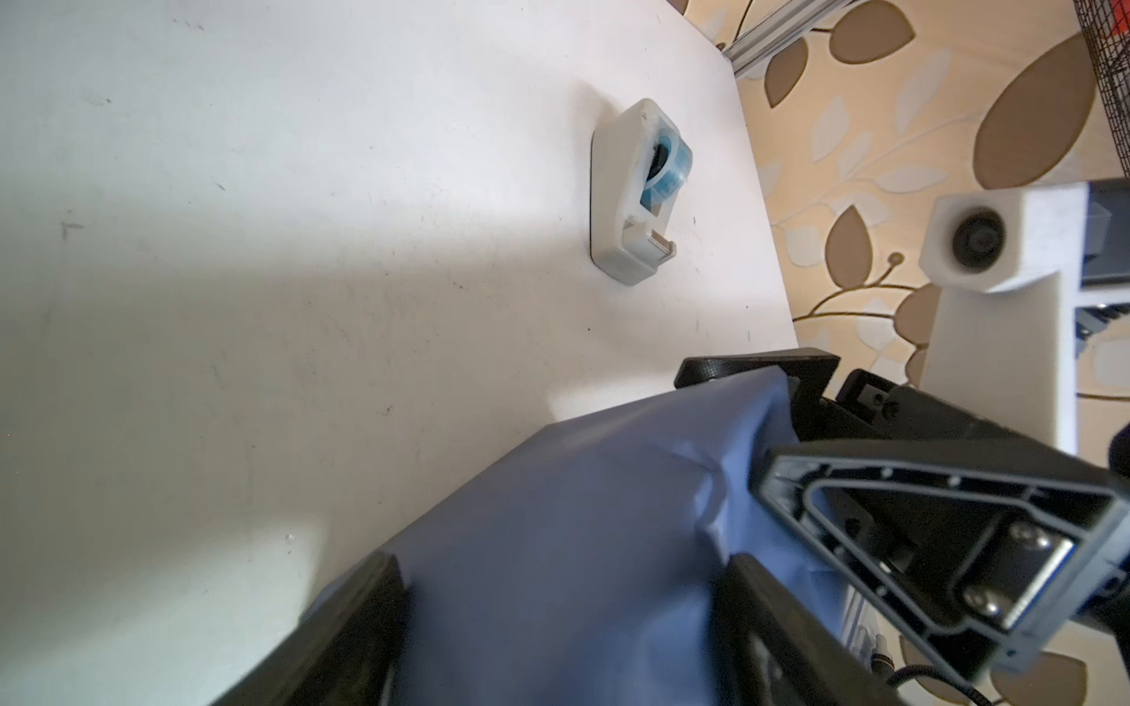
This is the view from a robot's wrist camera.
Question: Does a 10cm opening suffice to grasp the white tape dispenser @ [610, 195] across its width? Answer yes or no.
Answer: Yes.

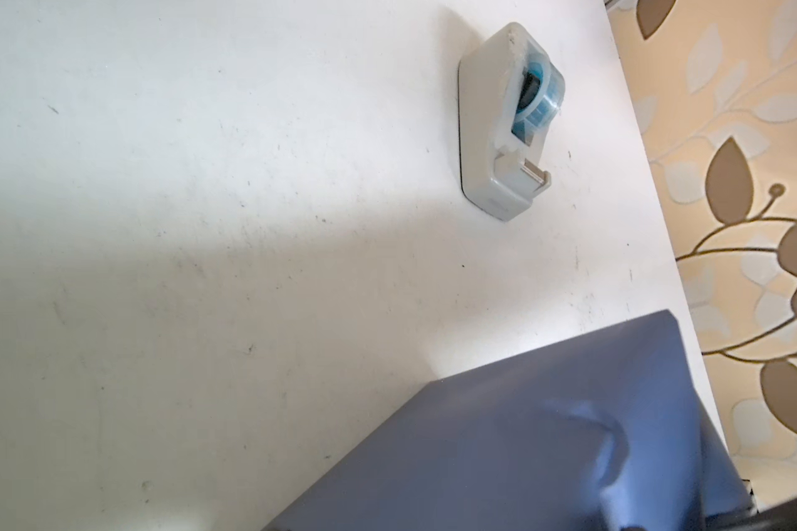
Question: Does a 3cm opening suffice to grasp the tape dispenser @ [507, 126] across its width? Answer yes or no.
Answer: No.

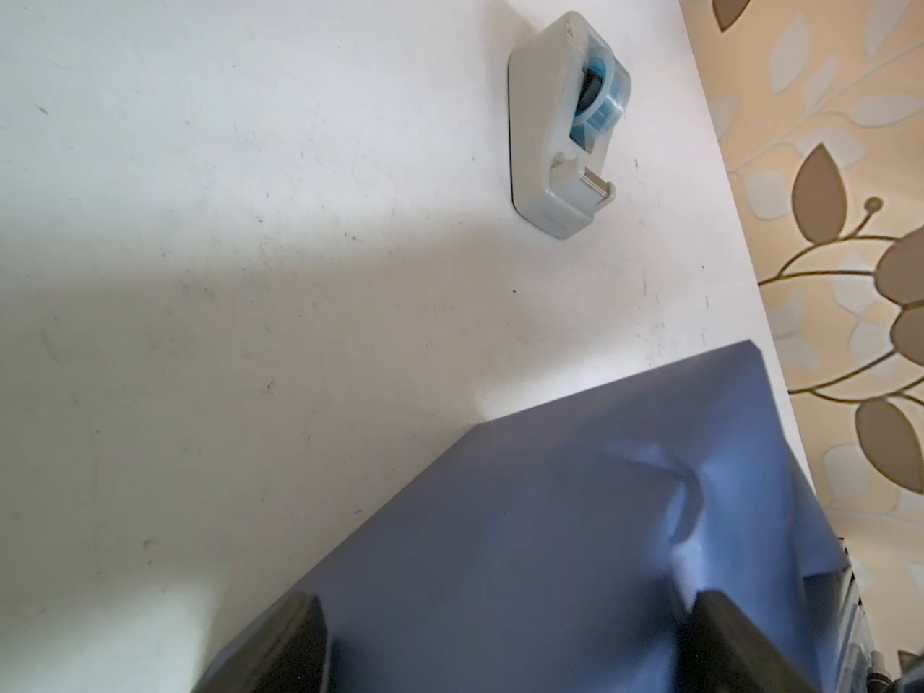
Question: Does a 10cm opening suffice to grasp the grey-white tape dispenser @ [559, 128] across its width? Answer yes or no.
Answer: Yes.

